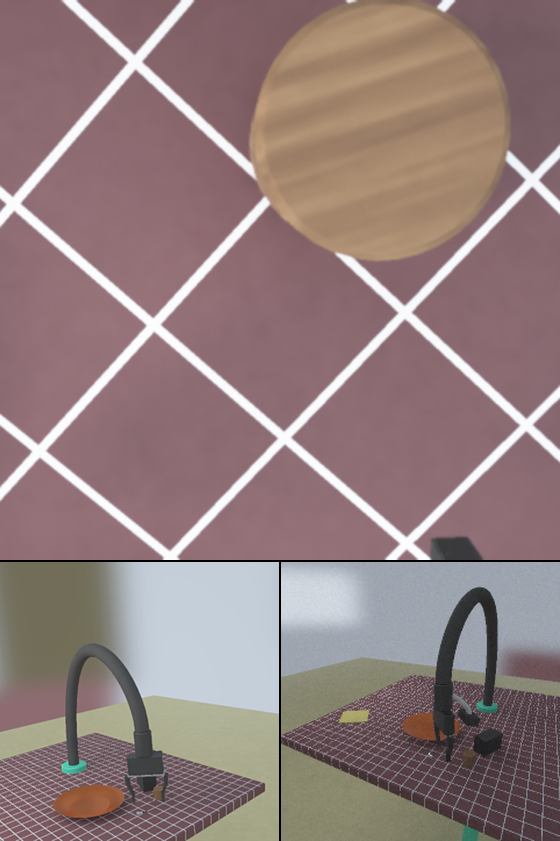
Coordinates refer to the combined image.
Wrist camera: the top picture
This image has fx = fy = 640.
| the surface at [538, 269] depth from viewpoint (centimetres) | 13 |
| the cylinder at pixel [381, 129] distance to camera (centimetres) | 9 |
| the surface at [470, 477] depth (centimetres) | 13 |
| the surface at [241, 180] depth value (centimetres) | 12 |
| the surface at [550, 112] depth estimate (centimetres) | 12 |
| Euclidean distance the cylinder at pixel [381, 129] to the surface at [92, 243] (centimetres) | 6 |
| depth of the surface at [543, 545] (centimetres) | 14 |
